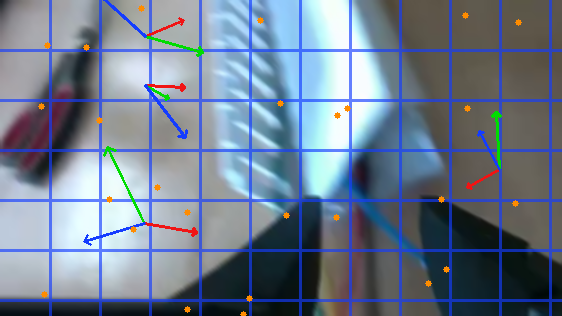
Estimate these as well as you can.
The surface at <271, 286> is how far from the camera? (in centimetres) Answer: around 6.2 centimeters
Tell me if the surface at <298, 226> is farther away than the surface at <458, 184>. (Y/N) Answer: N
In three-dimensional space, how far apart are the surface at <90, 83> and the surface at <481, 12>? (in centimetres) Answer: around 25.1 centimeters
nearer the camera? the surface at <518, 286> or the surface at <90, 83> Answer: the surface at <518, 286>
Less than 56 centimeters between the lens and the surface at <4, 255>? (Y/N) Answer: Y
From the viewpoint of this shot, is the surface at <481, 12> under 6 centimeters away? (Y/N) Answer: N
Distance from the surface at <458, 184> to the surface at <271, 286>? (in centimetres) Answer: around 8.3 centimeters
